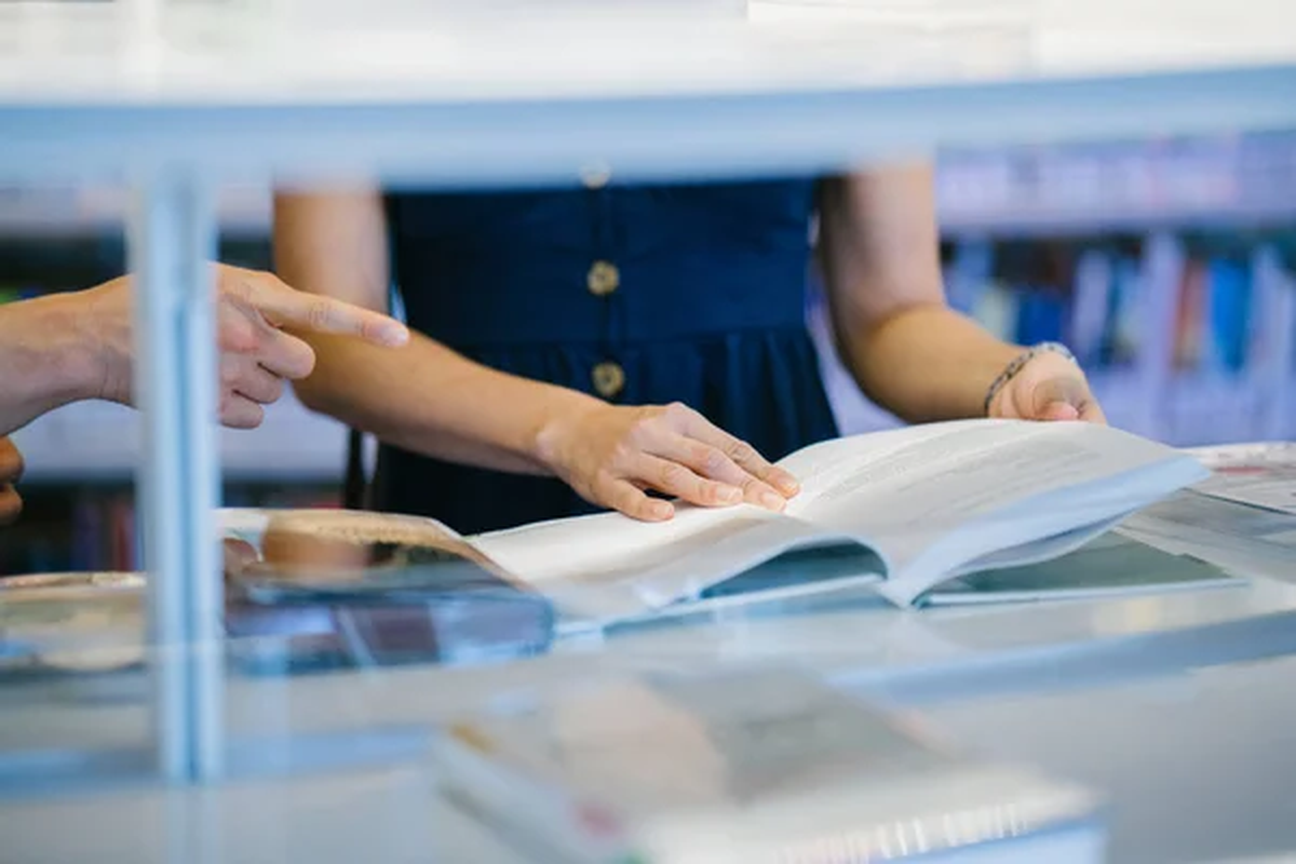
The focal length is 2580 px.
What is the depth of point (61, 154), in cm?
96.2
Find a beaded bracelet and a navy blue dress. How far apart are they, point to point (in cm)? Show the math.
Beaded bracelet: pixel (1020, 366), depth ≈ 147.9 cm
Navy blue dress: pixel (612, 318), depth ≈ 168.4 cm
Gap in the image plane ≈ 24.0 cm
Depth gap = 168.4 − 147.9 = 20.5 cm
Total distance = √(gap in the image plane² + depth gap²) = √(24.0² + 20.5²) = 31.6 cm
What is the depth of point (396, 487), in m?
1.731
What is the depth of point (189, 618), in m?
1.041
